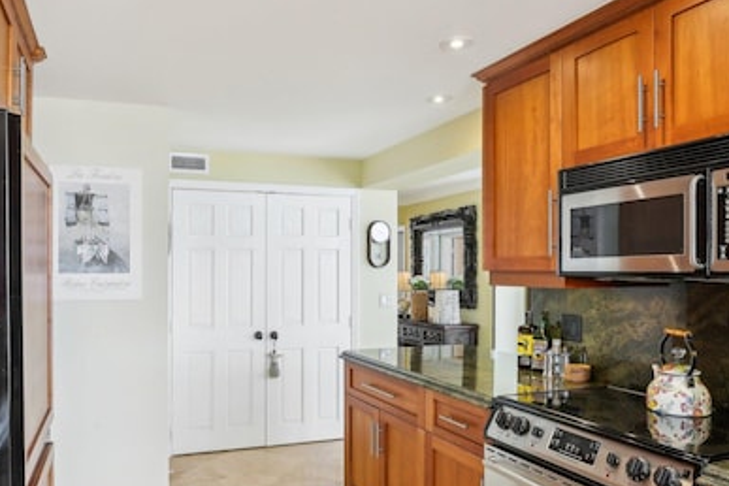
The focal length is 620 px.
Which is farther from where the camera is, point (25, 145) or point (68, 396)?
point (68, 396)

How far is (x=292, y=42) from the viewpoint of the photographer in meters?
2.61

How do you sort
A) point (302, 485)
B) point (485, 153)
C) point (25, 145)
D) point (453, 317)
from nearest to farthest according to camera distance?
1. point (25, 145)
2. point (485, 153)
3. point (302, 485)
4. point (453, 317)

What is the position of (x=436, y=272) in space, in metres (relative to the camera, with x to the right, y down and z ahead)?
(0.78, 0.34, 7.17)

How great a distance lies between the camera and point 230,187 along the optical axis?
4679mm

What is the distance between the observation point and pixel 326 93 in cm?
337

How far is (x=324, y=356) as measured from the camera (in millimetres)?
5009

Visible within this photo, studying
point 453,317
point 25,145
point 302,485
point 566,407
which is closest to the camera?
point 25,145

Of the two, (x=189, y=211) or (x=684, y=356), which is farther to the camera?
(x=189, y=211)

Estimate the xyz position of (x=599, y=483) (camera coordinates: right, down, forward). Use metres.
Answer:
(0.69, 0.72, 1.90)

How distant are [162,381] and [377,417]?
1239mm

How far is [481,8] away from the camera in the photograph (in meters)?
2.37

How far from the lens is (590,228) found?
242cm

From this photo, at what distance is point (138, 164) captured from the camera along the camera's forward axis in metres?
3.39

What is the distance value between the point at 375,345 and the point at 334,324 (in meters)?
0.44

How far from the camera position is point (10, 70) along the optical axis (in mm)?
2027

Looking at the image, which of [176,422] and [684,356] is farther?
[176,422]

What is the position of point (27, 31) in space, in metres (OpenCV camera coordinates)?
(-1.31, -0.82, 2.30)

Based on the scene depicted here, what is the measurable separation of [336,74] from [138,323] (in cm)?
172

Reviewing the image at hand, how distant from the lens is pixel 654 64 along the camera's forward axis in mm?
2234

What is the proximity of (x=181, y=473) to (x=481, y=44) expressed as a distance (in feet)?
10.6

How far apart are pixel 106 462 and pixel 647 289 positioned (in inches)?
111

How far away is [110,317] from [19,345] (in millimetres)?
1769
